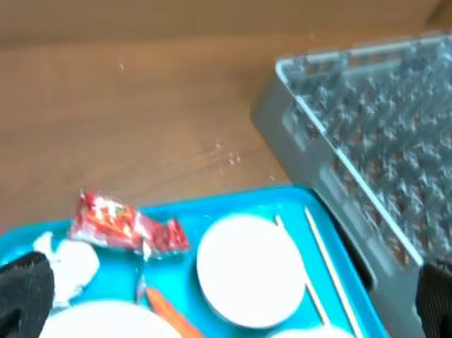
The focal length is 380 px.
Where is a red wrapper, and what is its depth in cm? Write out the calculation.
Position in the image: (110, 225)
Endpoints: (76, 213), (190, 247)
Size in the image = √((190 - 76)² + (247 - 213)²) = 119 px
True size ≈ 12.8 cm
Depth = focal length · true size / size in the image = 380 · 12.8 / 119 = 40.9 cm
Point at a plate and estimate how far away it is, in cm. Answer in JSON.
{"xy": [249, 264], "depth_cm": 42.6}
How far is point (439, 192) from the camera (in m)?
0.602
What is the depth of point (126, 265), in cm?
42.3
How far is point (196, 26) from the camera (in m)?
0.707
